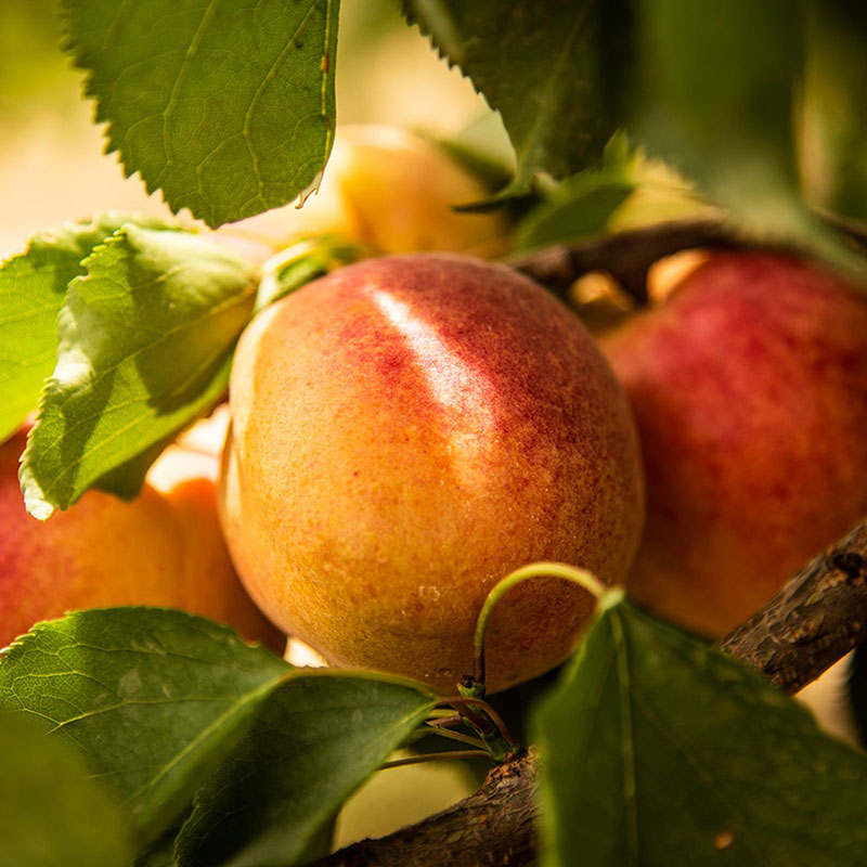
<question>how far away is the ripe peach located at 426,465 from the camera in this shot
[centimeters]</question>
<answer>About 17.4 cm from the camera.</answer>
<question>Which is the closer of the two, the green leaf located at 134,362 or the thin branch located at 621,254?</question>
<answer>Pretty sure it's the green leaf.</answer>
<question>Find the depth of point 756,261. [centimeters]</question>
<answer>Around 23.4 cm.</answer>
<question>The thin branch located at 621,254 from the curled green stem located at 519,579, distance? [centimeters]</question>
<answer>It comes to 8.5 cm.</answer>
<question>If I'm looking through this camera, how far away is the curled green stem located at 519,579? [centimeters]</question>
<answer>I'd say 17.0 cm.</answer>
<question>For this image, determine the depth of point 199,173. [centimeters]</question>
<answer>18.5 cm or so.</answer>
